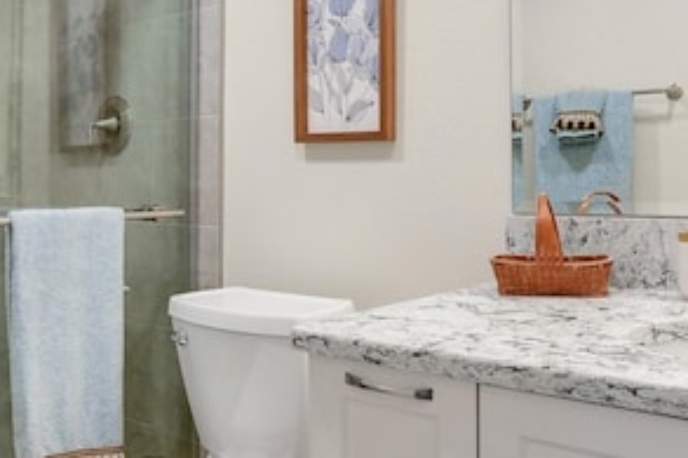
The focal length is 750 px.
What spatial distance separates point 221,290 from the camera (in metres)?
2.06

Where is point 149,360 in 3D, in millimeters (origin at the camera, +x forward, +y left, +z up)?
(2120, 530, -354)

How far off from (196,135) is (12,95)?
1.77 feet

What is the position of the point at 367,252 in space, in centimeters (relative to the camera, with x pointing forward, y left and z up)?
(185, -6, -5)

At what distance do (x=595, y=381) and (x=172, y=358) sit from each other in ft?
5.06

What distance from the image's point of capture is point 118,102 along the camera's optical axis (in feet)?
6.64

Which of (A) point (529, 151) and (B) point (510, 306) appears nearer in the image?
(B) point (510, 306)

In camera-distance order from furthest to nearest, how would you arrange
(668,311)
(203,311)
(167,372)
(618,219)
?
1. (167,372)
2. (203,311)
3. (618,219)
4. (668,311)

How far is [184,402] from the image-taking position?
220 centimetres

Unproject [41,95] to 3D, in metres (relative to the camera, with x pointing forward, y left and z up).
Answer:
(1.85, 0.74, 0.33)

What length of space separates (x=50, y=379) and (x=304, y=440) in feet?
1.96

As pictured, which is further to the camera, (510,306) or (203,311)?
(203,311)

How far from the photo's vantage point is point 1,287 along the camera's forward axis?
1.78m

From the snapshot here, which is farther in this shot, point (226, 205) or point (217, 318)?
point (226, 205)

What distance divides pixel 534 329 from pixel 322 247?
0.93 metres

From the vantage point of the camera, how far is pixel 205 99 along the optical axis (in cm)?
218

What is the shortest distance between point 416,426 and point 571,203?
71 centimetres

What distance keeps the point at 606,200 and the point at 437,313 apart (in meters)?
0.51

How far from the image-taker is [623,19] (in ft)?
4.73

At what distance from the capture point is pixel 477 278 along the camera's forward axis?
5.44ft

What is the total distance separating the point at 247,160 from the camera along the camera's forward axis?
210 centimetres

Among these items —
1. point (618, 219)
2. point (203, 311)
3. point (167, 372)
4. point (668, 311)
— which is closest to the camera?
point (668, 311)

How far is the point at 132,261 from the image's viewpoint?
6.69 ft
